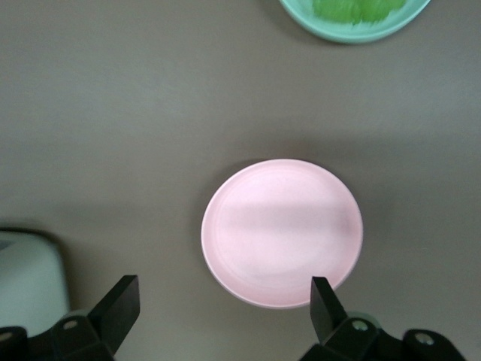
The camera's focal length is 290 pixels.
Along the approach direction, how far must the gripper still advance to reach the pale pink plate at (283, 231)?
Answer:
21.7 cm
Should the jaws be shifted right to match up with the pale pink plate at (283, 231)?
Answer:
Yes
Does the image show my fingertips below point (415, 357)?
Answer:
No
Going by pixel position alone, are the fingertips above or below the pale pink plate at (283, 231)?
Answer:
Below
